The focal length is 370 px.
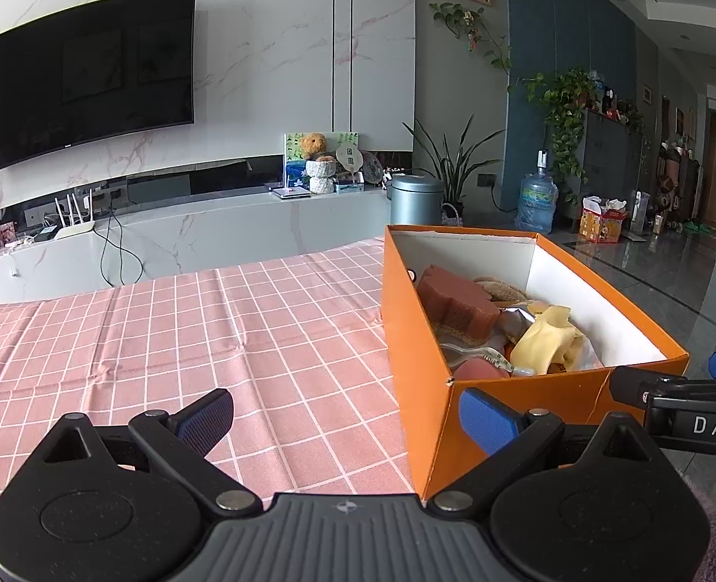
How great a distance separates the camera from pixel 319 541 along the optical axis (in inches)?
2.01

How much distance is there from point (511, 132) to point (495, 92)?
30.8 centimetres

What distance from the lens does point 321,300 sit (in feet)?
1.692

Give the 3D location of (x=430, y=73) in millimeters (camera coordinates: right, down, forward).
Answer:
(430, -1271, 1882)

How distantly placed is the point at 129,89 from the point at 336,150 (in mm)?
1058

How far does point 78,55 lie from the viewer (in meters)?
1.013

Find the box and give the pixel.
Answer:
(419, 365)

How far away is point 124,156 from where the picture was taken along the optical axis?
55.04 inches

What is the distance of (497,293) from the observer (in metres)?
0.389

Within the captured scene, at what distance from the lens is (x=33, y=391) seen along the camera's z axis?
0.294 m

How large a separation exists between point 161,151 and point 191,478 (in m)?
1.801

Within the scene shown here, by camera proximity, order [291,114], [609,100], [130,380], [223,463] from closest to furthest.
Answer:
[223,463]
[130,380]
[291,114]
[609,100]

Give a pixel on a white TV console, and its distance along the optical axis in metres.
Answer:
(195, 231), 1.457 metres

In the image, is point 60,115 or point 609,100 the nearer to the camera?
point 60,115

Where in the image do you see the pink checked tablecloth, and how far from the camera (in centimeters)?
(195, 340), 41.3 centimeters

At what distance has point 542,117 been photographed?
2.292m

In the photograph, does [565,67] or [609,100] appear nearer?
[565,67]

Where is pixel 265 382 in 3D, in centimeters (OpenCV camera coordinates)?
(-9.1, 9.0, 35.2)

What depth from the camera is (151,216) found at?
1400mm

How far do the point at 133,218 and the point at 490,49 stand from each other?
229.4 cm
